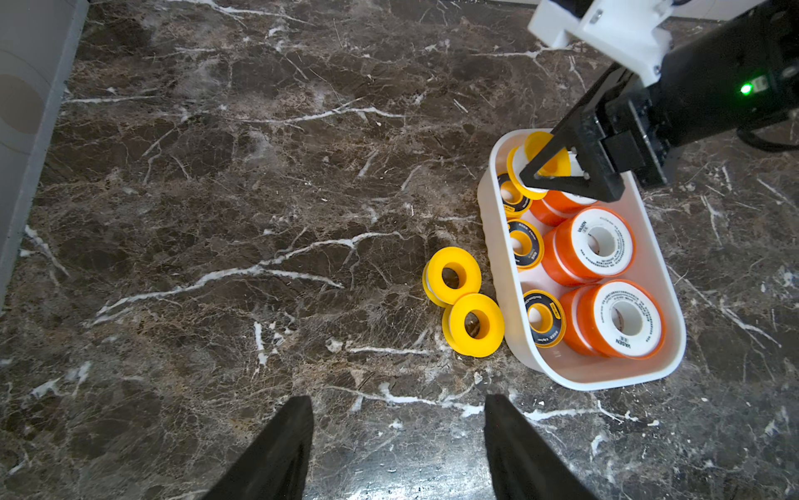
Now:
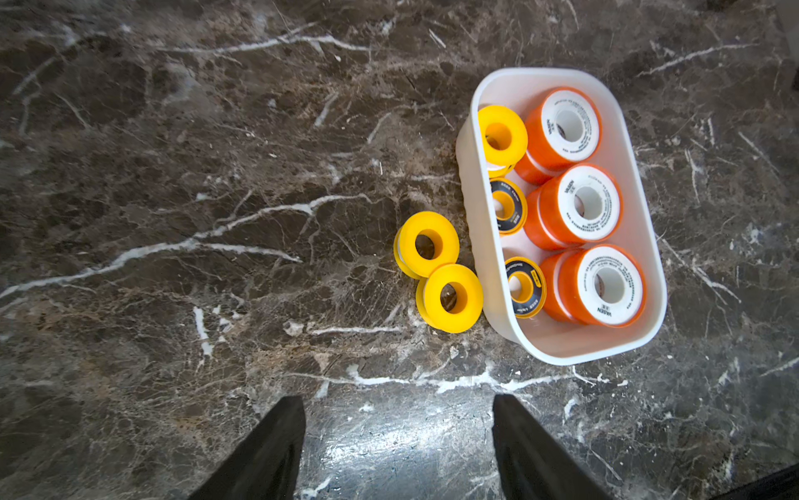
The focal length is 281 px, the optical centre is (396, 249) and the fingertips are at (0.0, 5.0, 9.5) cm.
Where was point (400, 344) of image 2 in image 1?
[427, 366]
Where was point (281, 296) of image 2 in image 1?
[325, 316]
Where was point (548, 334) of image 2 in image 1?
[570, 365]
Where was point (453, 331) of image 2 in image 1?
[476, 355]
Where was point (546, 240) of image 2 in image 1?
[563, 275]
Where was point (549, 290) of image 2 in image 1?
[569, 322]
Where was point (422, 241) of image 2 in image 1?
[448, 273]
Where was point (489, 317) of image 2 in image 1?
[511, 345]
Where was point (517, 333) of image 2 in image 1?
[538, 360]
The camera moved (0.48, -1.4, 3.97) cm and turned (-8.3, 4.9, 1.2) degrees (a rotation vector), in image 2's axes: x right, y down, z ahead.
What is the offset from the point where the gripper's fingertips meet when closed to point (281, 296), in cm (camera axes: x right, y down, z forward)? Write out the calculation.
In image 1: (325, 316)
Lens distortion: small
Without the rotation = (325, 316) rotated by (8.3, -4.9, -1.2) degrees = (302, 277)
Disparity in x = 302 − 281 = 21 px
Pixels from centre = 302 − 396 = -94 px
Depth = (focal length × move right − pixels from centre × move ahead) / disparity = (281 × 0.48 − (-94) × 3.97) / 21 = (134.88 − (-373.18)) / 21 = 508.06 / 21 = 24.2 cm
Right of the camera ≈ -9.9 cm
Down from the camera ≈ 3.8 cm
From the fingertips = (right, down, depth) − fingertips = (-9.9, 3.8, 24.2) − (0.0, 5.0, 9.5) = (-9.9, -1.2, 14.7) cm
If I closed now, would that point be between the fingertips? no
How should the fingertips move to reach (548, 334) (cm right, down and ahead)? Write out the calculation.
In image 1: (570, 365)
Lens distortion: small, but non-square pixels can throw off triangulation
Estimated depth ≈ 28.5 cm
Right of the camera ≈ 15.4 cm
Down from the camera ≈ 8.1 cm
From the fingertips = (right, down, depth) − fingertips = (15.4, 8.1, 28.5) − (0.0, 5.0, 9.5) = (15.4, 3.1, 19.0) cm
If I closed now, would that point be between the fingertips? no
